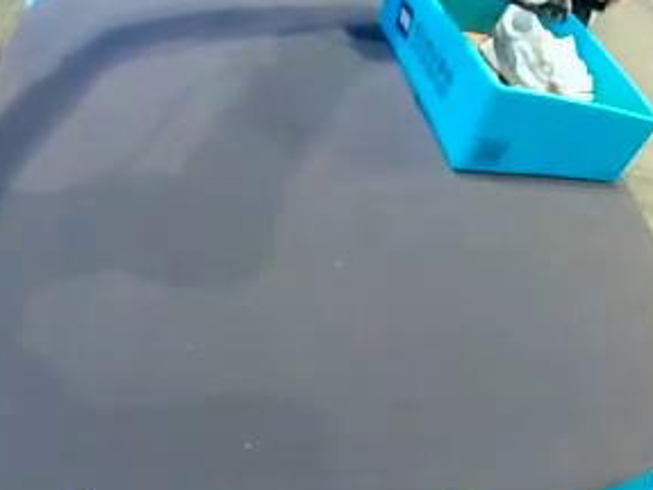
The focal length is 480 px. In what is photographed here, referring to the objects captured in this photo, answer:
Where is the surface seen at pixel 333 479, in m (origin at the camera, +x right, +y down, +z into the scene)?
(0.009, 0.194, 0.366)

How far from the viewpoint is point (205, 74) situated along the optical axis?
0.638 m

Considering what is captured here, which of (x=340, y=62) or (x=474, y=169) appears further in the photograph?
(x=340, y=62)

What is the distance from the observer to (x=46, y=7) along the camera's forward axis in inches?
29.19

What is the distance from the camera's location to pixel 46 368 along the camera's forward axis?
0.377 m

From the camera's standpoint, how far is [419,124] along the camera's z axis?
63.5cm

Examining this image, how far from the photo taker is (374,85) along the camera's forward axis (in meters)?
0.670

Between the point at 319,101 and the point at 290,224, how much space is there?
0.708 feet

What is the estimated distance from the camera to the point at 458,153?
57.8 centimetres

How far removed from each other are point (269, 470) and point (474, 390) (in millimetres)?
209

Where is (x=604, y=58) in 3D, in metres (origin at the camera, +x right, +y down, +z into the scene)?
(0.439, -0.314, 0.628)

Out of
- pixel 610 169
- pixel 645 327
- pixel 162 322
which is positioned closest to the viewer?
pixel 162 322

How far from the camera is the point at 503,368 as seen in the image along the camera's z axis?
1.479 ft

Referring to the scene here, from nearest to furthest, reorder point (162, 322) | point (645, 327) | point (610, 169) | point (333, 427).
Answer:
point (333, 427)
point (162, 322)
point (645, 327)
point (610, 169)

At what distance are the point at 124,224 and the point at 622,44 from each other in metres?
3.854

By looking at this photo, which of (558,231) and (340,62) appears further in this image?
(340,62)

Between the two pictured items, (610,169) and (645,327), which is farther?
(610,169)

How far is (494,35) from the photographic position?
733 mm

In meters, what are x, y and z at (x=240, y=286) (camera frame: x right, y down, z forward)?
(-0.083, 0.039, 0.456)

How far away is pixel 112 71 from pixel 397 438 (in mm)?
614

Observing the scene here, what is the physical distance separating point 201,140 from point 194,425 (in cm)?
34.0

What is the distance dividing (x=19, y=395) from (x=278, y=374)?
0.246m

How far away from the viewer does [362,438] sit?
0.390 meters
